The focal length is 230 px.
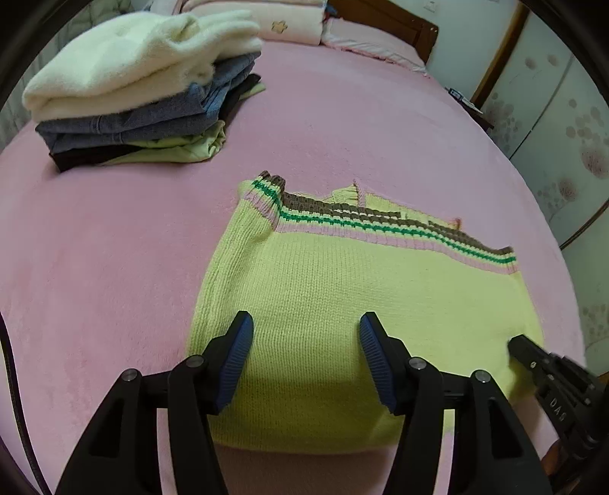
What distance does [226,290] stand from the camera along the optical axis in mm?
116

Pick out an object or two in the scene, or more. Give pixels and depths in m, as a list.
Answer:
- bed [343, 133]: 0.249 m

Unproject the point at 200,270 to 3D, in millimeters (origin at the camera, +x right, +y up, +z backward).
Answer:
(-60, -7, -128)

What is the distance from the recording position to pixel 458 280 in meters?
0.163

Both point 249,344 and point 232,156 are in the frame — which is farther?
point 232,156

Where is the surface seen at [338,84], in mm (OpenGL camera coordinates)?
(69, 351, -376)

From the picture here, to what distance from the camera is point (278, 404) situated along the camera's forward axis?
0.098 metres

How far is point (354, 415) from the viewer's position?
0.099m

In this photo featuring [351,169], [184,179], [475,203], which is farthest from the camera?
[475,203]

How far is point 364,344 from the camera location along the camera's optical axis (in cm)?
11.1

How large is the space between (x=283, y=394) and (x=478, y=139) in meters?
0.751

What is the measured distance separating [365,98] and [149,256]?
43.8 cm

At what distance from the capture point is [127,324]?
0.100 metres

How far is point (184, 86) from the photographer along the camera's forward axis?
0.140 meters

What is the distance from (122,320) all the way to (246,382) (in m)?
0.079

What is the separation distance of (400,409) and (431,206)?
0.208m

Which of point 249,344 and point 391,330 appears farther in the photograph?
point 391,330

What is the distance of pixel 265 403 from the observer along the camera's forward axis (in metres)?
0.097
